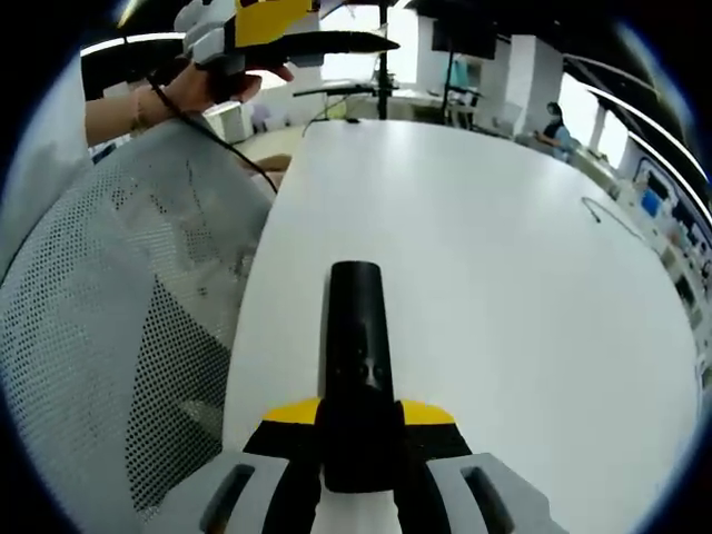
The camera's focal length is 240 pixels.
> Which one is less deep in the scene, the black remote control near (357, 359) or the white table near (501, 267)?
the black remote control
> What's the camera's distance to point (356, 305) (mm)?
approx. 128 mm
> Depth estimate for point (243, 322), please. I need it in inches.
approx. 6.2 in
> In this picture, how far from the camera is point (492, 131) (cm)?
approx. 210.2 cm
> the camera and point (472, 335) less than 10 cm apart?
no
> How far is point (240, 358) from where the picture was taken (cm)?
approx. 13.9 cm
